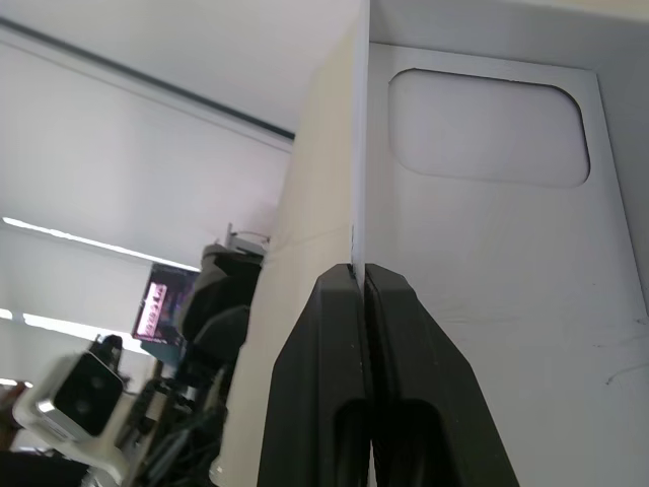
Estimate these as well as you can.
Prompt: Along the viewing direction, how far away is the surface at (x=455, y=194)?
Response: Close to 137 mm.

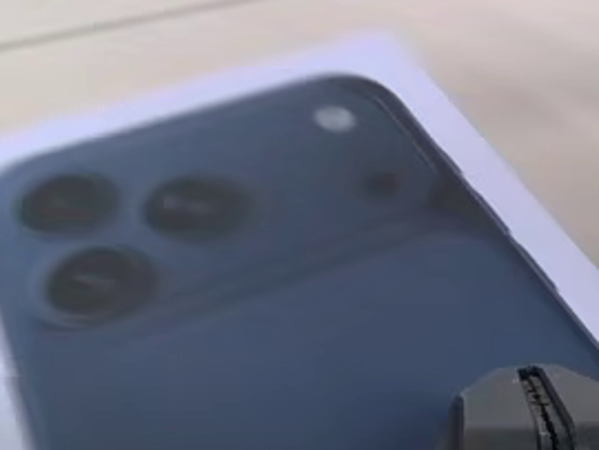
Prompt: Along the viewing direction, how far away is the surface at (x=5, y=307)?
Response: Close to 151 mm.

